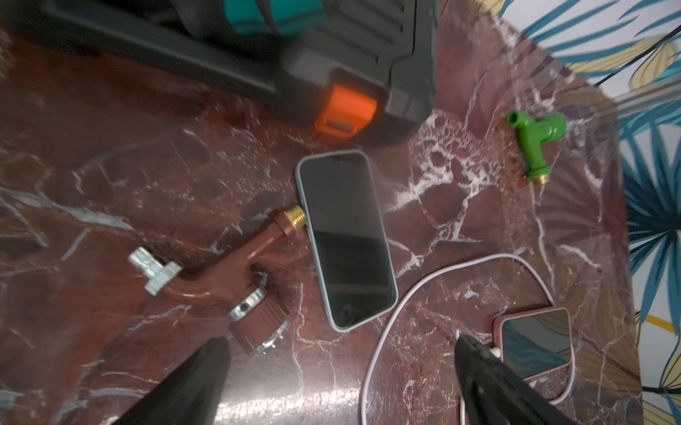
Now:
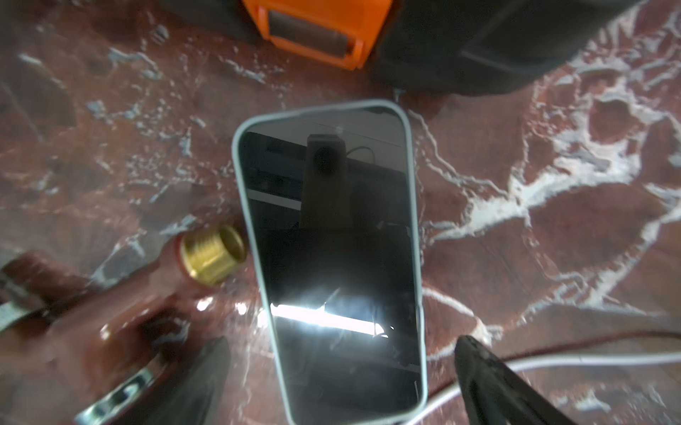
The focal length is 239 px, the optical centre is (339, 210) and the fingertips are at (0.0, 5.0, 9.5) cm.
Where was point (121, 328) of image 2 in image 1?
[245, 266]
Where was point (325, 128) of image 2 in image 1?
[335, 161]
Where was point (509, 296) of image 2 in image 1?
[421, 238]
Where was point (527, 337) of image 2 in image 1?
[434, 259]
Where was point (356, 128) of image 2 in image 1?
[347, 161]
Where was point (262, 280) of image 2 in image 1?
[313, 236]
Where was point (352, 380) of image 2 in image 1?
[362, 292]
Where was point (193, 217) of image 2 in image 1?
[270, 209]
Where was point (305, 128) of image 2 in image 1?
[327, 161]
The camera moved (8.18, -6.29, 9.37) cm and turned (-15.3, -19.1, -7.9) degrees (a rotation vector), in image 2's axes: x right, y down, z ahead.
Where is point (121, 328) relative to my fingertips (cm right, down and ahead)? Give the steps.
Same point in image 1: (245, 266)
Lens distortion: small
With the camera's turn undone = (245, 266) rotated by (15.3, 19.1, 7.9) degrees = (328, 192)
Shift in x = 328 - 121 = 207 px
Pixels from centre = 328 - 339 = -11 px
Depth = (focal length * move right - pixels from centre * move ahead) / shift = (239 * 8.18 - (-11) * 9.37) / 207 = (1955.02 - (-103.07)) / 207 = 2058.09 / 207 = 9.9 cm
Right of the camera ≈ -9.2 cm
Down from the camera ≈ 4.6 cm
Offset = (right, down, depth) - fingertips = (-9.2, 4.6, 9.9) - (0.0, 5.0, 9.5) = (-9.2, -0.4, 0.4) cm
Between the fingers? no
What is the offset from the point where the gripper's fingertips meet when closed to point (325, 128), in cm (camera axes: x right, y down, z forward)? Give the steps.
Same point in image 1: (335, 161)
Lens distortion: small
With the camera's turn undone = (335, 161) rotated by (15.3, 19.1, 7.9) degrees = (435, 89)
Shift in x = 435 - 325 = 110 px
Pixels from centre = 435 - 339 = 96 px
Depth = (focal length * move right - pixels from centre * move ahead) / shift = (239 * 8.18 - 96 * 9.37) / 110 = (1955.02 - 899.52) / 110 = 1055.5 / 110 = 9.6 cm
Right of the camera ≈ -0.6 cm
Down from the camera ≈ -3.1 cm
Offset = (right, down, depth) - fingertips = (-0.6, -3.1, 9.6) - (0.0, 5.0, 9.5) = (-0.6, -8.1, 0.1) cm
Between the fingers? no
